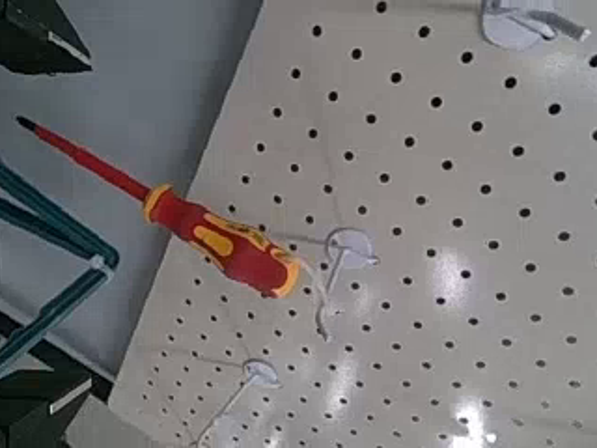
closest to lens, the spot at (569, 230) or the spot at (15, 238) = spot at (569, 230)
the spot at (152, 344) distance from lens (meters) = 0.426
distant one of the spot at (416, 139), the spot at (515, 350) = spot at (515, 350)
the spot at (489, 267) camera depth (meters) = 0.284
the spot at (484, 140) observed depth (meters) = 0.252
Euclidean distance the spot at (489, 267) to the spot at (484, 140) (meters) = 0.090
